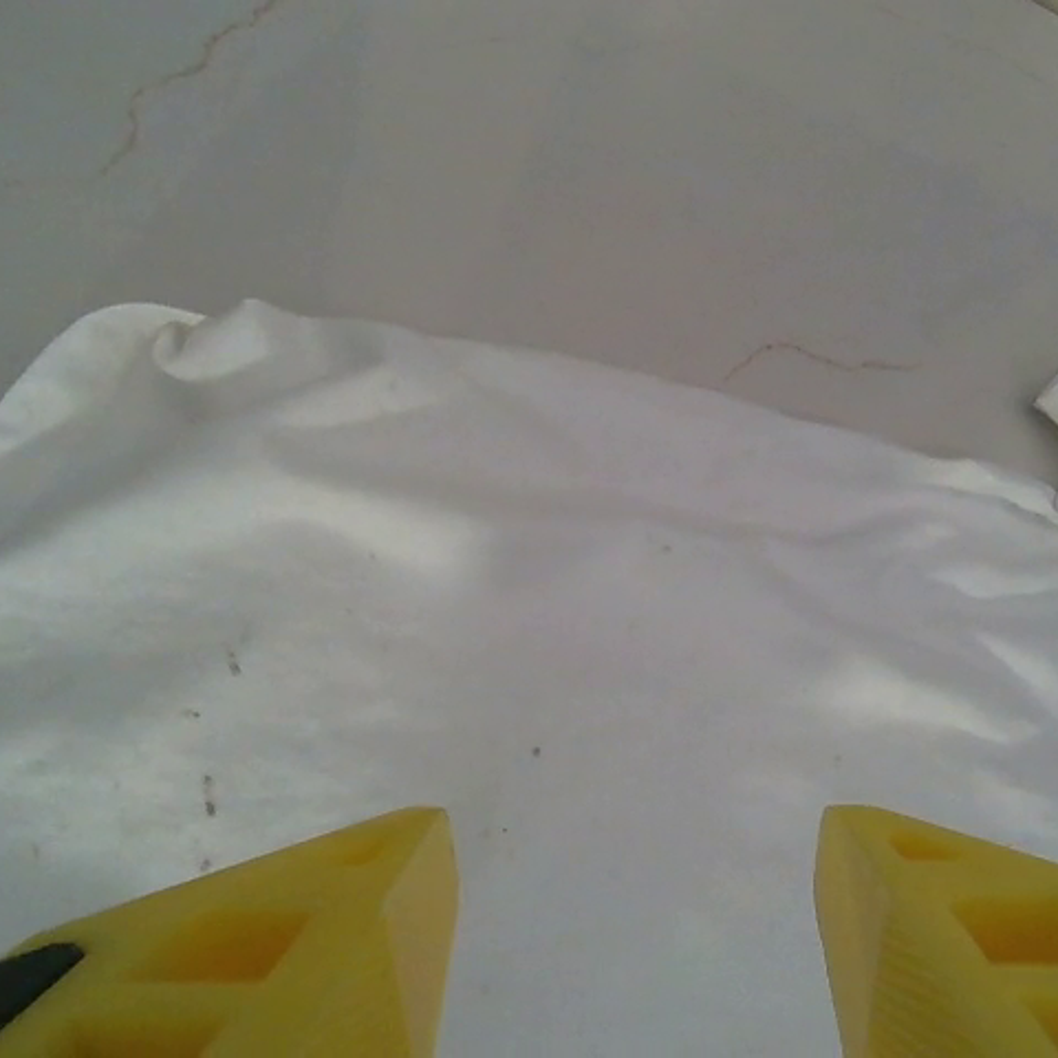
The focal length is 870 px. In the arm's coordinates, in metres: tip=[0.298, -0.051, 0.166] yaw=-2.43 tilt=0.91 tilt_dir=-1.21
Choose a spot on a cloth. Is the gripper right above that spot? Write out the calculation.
Cloth: at (272, 578)
Where the gripper would land: (404, 869)
Offset right in the picture: about -0.042 m
Offset up in the picture: about 0.073 m
Picture right, in the arm's axes = (cos(yaw), sin(yaw)) = (cos(-2.43), sin(-2.43)) = (-0.757, -0.653)
Picture up, in the arm's axes = (-sin(yaw), cos(yaw)) = (0.653, -0.757)
Move = offset right * picture right + offset up * picture up = -0.042 * (-0.757, -0.653) + 0.073 * (0.653, -0.757) = (0.079, -0.028) m
New position = tip + move = (0.298, -0.051) + (0.079, -0.028) = (0.377, -0.079) m
Distance to move = sqrt(0.079^2 + (-0.028)^2) = 0.084 m
Lined up (within 0.02 m)? 0.084 >= 0.02, so no
